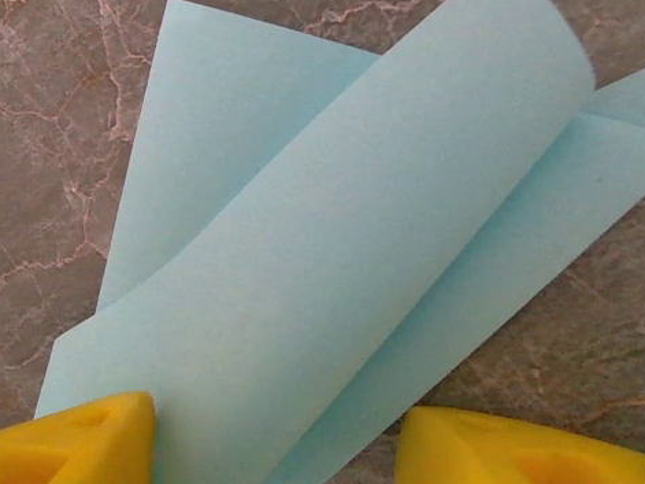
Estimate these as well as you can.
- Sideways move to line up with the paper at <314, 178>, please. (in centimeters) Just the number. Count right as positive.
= 0.4
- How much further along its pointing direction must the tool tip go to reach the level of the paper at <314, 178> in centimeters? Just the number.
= 1.2
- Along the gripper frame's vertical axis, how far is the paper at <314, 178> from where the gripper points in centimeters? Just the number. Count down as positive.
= -4.0
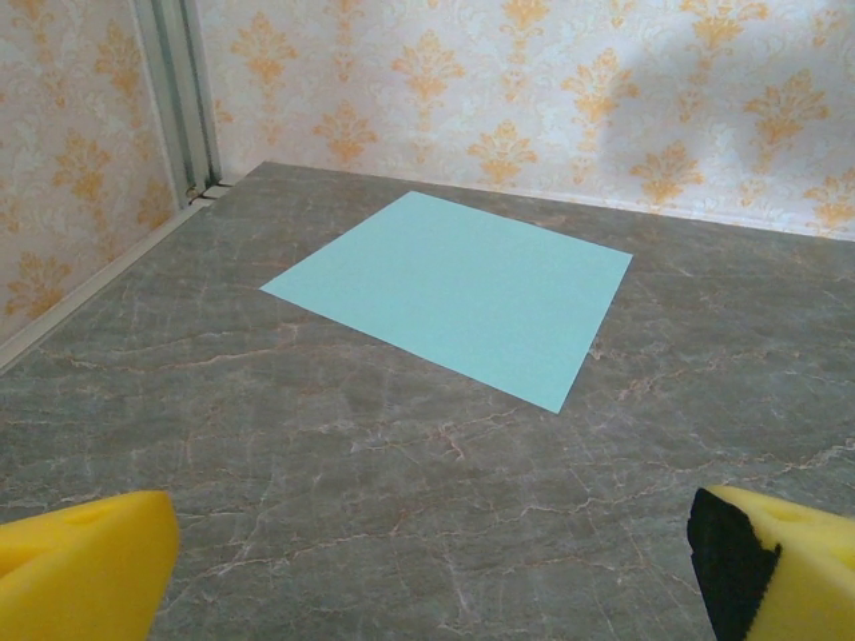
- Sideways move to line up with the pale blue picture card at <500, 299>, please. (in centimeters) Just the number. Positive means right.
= 4.7
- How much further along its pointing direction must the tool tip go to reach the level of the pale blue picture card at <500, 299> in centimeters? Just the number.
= 24.7
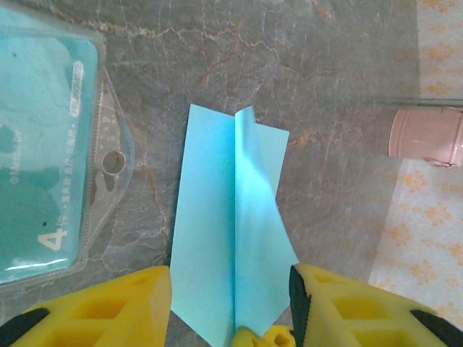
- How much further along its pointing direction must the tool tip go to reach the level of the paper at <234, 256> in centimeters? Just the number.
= 7.3
